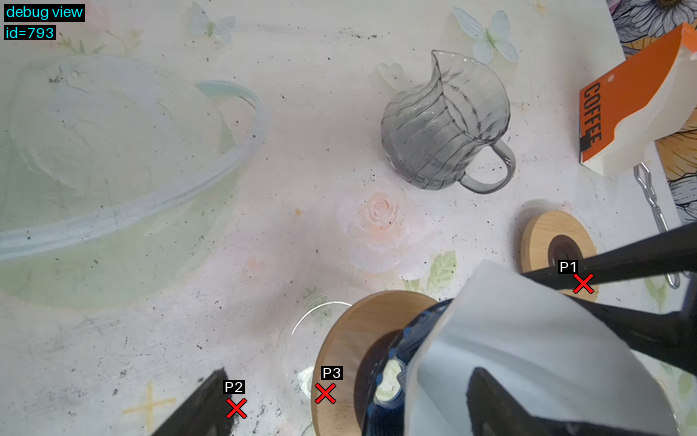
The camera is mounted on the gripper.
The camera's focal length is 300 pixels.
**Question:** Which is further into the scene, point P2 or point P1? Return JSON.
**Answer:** {"estimate": "point P2"}

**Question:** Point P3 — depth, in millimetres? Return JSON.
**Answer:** {"estimate_mm": 149}

